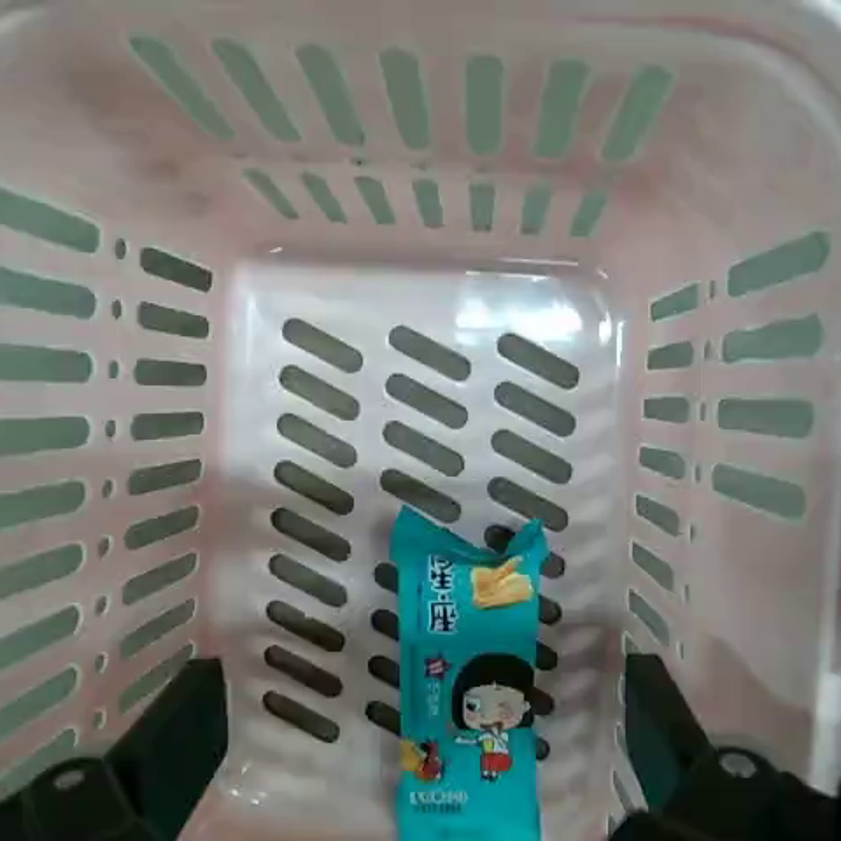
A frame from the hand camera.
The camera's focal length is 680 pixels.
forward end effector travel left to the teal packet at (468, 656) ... 6.8 cm
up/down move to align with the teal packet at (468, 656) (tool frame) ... 3.1 cm down
